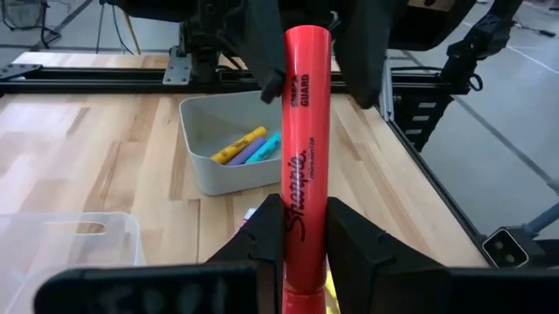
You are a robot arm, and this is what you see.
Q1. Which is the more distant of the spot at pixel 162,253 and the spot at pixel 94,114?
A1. Comparing how far the spot at pixel 162,253 and the spot at pixel 94,114 are from the camera, the farther is the spot at pixel 94,114.

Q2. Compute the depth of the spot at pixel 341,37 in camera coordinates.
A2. The range from the camera to the spot at pixel 341,37 is 15 centimeters.

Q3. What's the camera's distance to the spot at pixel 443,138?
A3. The camera sees the spot at pixel 443,138 at a depth of 197 centimeters.

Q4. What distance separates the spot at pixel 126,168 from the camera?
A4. The depth of the spot at pixel 126,168 is 41 centimeters.

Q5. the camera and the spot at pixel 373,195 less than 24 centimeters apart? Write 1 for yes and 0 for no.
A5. 0

